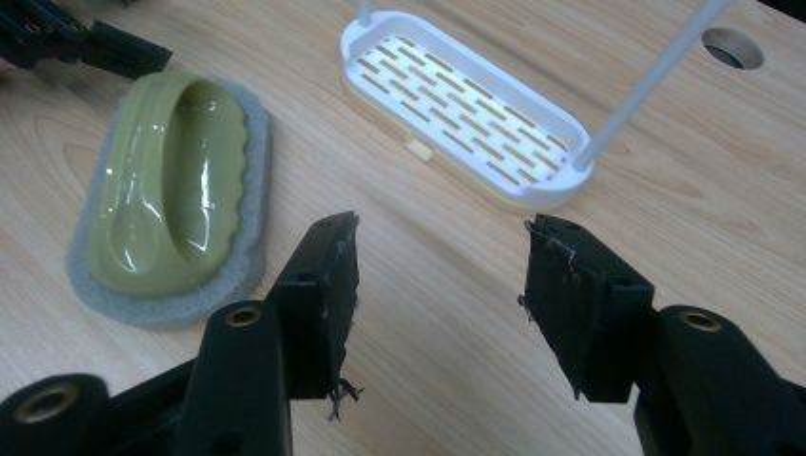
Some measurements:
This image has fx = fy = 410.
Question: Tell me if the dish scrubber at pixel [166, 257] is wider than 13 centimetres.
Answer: no

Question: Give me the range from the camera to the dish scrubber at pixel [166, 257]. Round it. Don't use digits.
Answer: sixteen centimetres

